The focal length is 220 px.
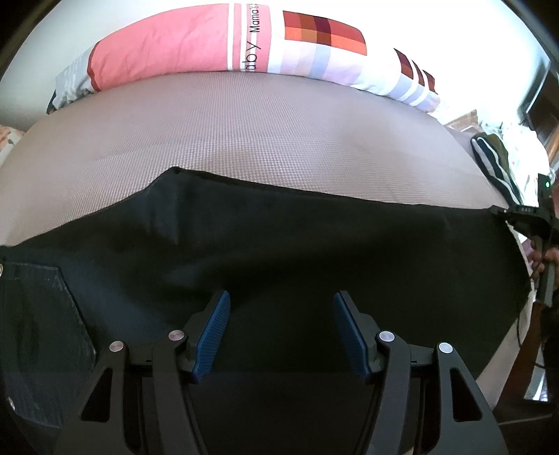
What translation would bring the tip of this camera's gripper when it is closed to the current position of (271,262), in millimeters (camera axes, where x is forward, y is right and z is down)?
(4, -5, -19)

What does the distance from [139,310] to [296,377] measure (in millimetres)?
98

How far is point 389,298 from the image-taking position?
0.132m

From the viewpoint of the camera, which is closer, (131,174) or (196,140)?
(131,174)

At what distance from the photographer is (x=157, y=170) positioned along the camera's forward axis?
0.536ft

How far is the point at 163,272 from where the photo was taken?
11.7 cm

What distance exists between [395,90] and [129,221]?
0.575m

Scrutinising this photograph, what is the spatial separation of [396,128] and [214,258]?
370 millimetres

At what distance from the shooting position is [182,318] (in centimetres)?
11.0

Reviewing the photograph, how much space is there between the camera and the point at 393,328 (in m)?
0.121

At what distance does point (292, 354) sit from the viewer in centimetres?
10.4

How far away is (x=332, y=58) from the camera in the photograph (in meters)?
0.297

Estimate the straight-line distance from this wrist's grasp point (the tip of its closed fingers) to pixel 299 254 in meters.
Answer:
0.028

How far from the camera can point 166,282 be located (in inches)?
4.52

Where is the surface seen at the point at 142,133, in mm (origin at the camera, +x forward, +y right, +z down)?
(187, -156, -117)

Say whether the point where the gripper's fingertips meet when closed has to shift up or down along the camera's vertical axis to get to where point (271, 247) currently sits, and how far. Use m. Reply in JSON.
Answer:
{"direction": "up", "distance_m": 0.028}

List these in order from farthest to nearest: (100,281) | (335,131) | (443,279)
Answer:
(335,131) > (443,279) > (100,281)

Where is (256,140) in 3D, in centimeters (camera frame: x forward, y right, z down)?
(20.6, -2.4, -9.8)

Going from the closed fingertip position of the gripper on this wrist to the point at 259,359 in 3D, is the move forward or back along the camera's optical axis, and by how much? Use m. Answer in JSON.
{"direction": "back", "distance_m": 0.030}

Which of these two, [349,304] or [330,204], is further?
[330,204]

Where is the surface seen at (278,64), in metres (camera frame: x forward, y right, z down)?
(0.306, -0.002, -0.319)

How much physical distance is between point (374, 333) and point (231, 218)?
4.35 inches

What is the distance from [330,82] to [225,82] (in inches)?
9.06

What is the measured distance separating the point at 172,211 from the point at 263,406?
130mm

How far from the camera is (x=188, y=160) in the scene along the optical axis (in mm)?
176

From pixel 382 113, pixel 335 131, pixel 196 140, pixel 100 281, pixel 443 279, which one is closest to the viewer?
pixel 100 281
